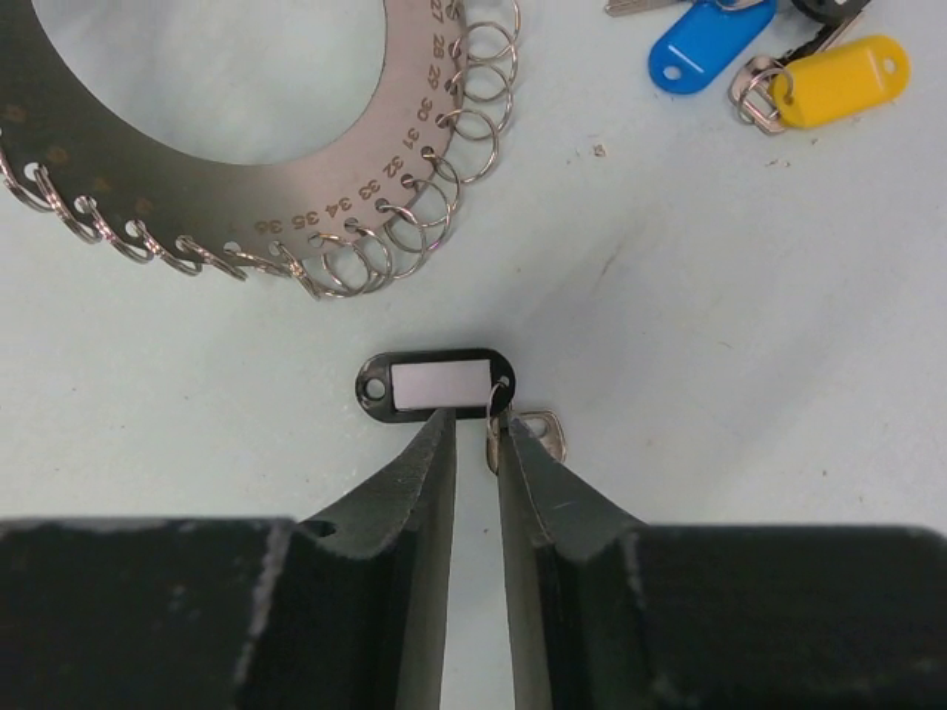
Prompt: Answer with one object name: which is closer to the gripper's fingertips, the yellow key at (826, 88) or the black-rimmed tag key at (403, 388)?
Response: The black-rimmed tag key

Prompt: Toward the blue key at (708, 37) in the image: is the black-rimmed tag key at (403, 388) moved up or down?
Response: Up

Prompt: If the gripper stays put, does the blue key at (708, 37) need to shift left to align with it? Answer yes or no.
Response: Yes

